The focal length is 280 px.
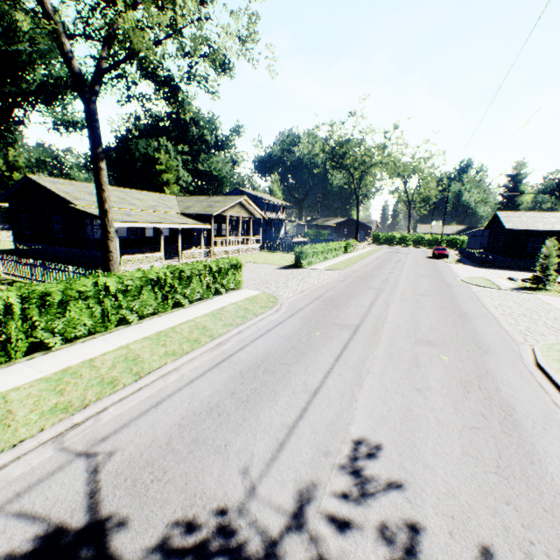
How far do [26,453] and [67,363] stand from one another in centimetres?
290

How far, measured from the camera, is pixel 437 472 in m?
4.39

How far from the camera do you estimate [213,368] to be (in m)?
7.20

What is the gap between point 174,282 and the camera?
445 inches

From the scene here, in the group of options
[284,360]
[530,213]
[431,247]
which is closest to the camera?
[284,360]

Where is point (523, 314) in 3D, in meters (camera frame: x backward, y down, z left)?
(-13.22, 1.63, -11.50)

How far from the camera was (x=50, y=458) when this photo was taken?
4328 millimetres

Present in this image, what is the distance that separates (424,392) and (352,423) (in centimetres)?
230

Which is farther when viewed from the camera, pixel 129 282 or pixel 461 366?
pixel 129 282

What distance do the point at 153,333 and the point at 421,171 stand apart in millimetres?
80189

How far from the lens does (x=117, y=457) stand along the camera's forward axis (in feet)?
14.5

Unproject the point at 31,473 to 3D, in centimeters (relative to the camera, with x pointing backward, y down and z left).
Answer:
(-406, 281, 360)

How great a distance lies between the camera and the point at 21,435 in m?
4.61

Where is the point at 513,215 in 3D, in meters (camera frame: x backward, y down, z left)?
(-35.28, -8.10, -29.38)

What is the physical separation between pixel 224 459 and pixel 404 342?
7155mm

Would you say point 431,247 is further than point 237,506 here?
Yes

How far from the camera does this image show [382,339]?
955cm

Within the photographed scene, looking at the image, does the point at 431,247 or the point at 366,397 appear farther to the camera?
the point at 431,247

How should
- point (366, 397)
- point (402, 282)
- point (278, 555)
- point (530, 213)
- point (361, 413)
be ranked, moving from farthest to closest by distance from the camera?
1. point (530, 213)
2. point (402, 282)
3. point (366, 397)
4. point (361, 413)
5. point (278, 555)

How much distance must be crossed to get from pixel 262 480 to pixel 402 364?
531 cm

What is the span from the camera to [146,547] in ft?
10.5

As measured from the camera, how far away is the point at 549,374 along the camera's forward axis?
7.50m

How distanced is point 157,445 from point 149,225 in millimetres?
19951
